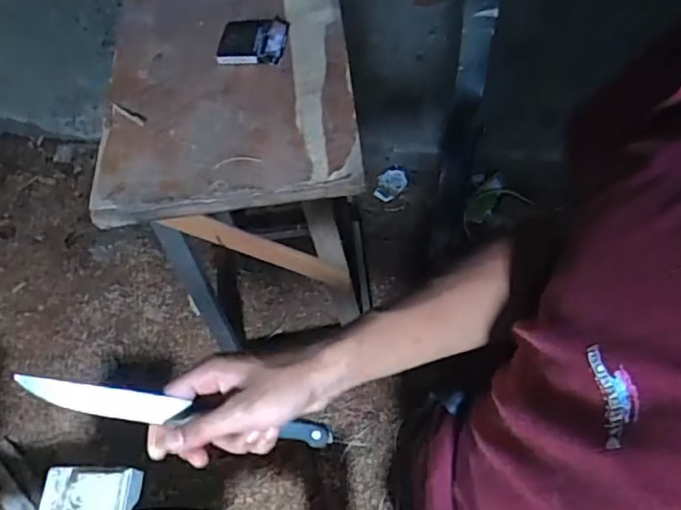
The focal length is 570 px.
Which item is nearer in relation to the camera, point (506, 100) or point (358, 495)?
point (358, 495)

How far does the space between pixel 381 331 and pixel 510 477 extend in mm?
140

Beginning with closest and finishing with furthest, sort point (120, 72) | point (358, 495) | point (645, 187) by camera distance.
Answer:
point (645, 187)
point (120, 72)
point (358, 495)

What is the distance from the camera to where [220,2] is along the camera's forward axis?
3.089 feet

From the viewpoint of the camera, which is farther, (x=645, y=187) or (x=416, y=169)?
(x=416, y=169)

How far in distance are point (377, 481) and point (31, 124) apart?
173.6 centimetres

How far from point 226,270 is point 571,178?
1230 mm

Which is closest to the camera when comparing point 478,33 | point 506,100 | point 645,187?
point 645,187

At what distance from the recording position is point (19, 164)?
83.17 inches

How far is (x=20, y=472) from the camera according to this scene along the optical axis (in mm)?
1416

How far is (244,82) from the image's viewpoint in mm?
826

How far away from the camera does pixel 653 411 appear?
0.738 feet

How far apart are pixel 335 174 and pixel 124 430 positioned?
1.159m

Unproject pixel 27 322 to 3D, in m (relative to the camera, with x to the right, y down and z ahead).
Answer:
(-0.931, 0.202, 1.724)

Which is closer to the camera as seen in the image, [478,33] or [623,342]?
[623,342]

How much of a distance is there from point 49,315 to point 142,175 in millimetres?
1167

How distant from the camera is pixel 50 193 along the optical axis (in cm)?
204.2

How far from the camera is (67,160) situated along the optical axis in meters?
2.102

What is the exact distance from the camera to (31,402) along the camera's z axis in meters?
1.569

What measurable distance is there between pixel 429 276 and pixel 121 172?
1.077 m

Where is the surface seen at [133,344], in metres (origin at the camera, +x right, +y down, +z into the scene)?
(-0.595, 0.259, 1.655)

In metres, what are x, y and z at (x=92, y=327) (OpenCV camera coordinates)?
(-0.725, 0.213, 1.687)

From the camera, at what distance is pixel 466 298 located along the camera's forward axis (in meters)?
0.453
